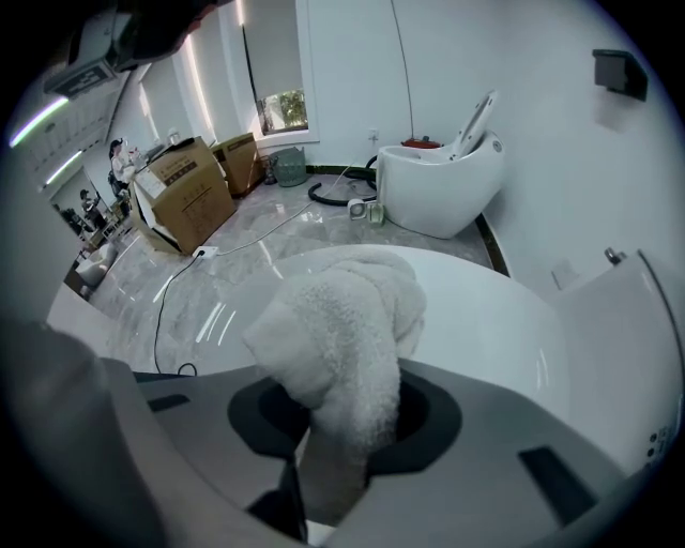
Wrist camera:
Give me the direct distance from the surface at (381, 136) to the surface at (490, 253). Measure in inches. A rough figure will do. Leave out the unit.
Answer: 50
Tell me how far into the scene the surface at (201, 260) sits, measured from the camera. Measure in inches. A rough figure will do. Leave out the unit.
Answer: 34
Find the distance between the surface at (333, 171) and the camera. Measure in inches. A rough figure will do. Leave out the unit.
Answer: 58
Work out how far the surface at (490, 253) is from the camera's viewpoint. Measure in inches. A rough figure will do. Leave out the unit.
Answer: 31
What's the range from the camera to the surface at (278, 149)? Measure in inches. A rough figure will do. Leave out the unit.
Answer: 55
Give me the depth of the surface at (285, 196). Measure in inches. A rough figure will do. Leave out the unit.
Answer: 50
